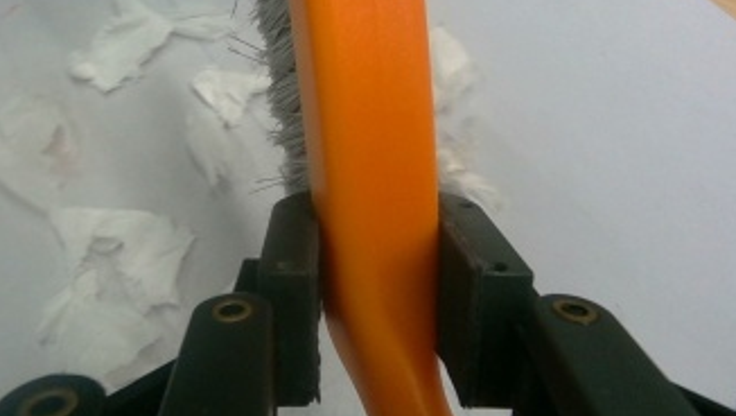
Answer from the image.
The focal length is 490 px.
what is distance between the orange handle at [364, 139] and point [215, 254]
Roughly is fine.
around 147 millimetres

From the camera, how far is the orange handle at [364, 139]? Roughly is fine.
around 85 millimetres

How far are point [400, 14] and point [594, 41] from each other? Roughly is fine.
around 264 millimetres

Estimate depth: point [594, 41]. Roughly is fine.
around 303 millimetres

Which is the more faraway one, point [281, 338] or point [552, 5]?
point [552, 5]

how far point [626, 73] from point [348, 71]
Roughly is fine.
around 266 millimetres

